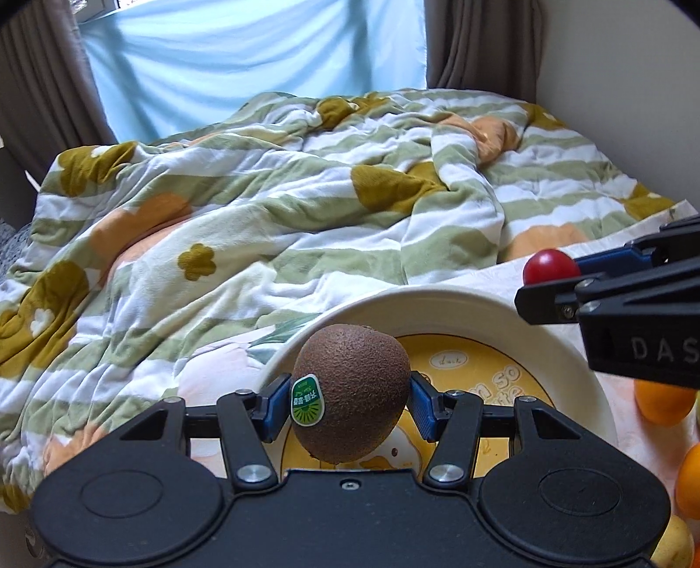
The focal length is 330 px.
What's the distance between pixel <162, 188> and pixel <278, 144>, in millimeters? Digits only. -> 304
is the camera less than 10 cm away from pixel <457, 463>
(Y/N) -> Y
